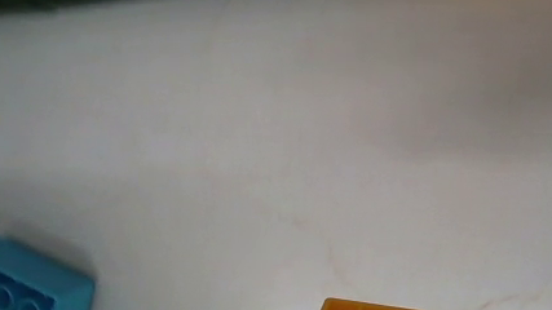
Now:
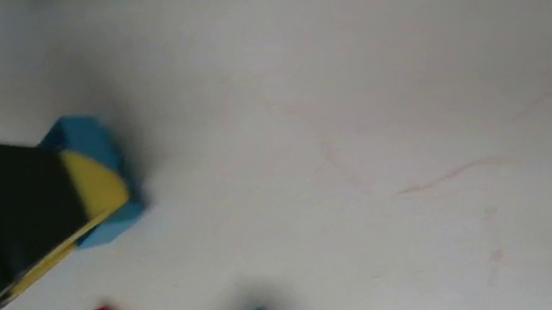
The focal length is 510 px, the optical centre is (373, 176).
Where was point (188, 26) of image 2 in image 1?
[157, 104]
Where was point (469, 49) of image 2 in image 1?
[508, 182]
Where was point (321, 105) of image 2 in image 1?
[332, 218]
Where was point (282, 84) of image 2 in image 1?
[283, 189]
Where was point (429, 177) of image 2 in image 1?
[457, 306]
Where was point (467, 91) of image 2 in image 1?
[503, 224]
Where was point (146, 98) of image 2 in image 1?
[100, 180]
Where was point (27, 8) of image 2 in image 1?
out of view
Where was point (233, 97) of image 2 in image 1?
[219, 194]
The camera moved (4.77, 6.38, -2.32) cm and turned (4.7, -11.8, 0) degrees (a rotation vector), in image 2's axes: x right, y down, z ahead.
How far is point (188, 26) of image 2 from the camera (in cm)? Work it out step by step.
In image 1: (157, 104)
Lens distortion: small
With the camera's turn undone = (157, 104) rotated by (-4.7, 11.8, 0) degrees = (274, 150)
Disparity in y = 150 - 26 = 124 px
Pixels from centre = 150 - 176 = -26 px
Depth = (focal length * move down - pixels from centre * move ahead) / disparity = (510 * 6.38 - (-26) * (-2.32)) / 124 = (3253.8 - 60.32) / 124 = 3193.48 / 124 = 25.8 cm
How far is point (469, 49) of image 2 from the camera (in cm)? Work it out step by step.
In image 1: (508, 182)
Lens distortion: small
With the camera's turn undone = (508, 182) rotated by (-4.7, 11.8, 0) degrees = (630, 226)
Disparity in y = 226 - 49 = 177 px
Pixels from centre = 226 - 176 = 50 px
Depth = (focal length * move down - pixels from centre * move ahead) / disparity = (510 * 6.38 - 50 * (-2.32)) / 177 = (3253.8 - (-116)) / 177 = 3369.8 / 177 = 19.0 cm
